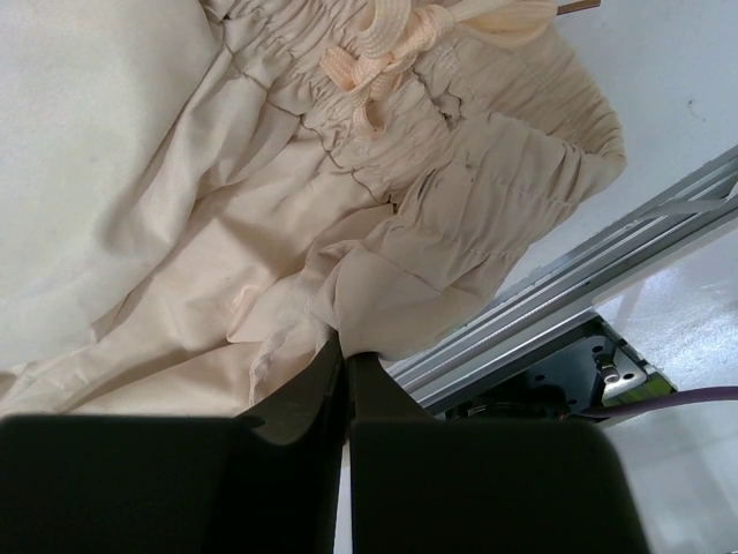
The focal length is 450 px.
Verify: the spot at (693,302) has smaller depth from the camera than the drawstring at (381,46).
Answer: No
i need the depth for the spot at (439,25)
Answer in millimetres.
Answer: The spot at (439,25) sits 138 mm from the camera.
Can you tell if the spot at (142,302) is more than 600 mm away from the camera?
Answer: No
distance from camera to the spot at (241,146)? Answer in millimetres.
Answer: The distance between the lens and the spot at (241,146) is 147 mm.
